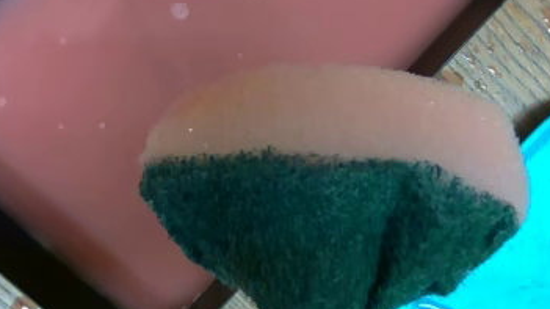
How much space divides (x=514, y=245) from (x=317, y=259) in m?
0.234

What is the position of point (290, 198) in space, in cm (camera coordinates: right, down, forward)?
(0.2, 0.6, 6.8)

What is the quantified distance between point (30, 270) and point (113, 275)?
0.126 feet

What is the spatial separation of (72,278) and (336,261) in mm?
222

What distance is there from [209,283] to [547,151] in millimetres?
191

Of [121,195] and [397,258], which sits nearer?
[397,258]

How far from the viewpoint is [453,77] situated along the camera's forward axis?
262 millimetres

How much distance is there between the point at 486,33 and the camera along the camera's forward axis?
260 mm

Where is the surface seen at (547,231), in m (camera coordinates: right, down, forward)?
(0.148, 0.042, 0.263)

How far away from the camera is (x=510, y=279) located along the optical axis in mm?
265

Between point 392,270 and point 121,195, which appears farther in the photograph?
point 121,195

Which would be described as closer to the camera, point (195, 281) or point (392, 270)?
point (392, 270)

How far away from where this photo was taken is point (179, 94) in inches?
10.13

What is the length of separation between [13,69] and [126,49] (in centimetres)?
5.4

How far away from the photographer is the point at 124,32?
255 mm

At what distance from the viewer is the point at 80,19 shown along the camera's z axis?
0.255 meters

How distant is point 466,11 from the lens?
24.8cm

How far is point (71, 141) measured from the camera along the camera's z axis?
259 mm

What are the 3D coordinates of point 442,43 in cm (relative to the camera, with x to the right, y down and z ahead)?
(8.3, -5.5, 24.7)

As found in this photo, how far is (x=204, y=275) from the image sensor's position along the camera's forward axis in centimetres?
26.4
